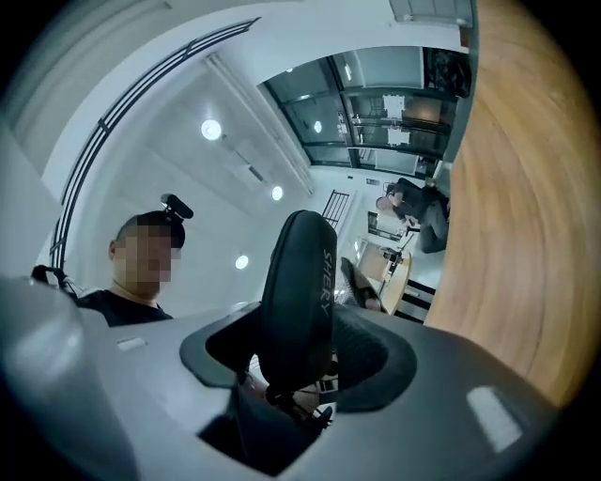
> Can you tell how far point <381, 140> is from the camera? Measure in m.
2.92 m.
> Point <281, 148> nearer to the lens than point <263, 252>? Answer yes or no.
Yes.
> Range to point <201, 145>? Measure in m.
2.83 m.
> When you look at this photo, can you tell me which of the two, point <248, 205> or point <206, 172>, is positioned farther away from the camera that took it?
Point <248, 205>.
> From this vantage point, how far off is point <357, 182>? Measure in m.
4.42 m.
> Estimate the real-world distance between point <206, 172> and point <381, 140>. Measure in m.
4.64 m.
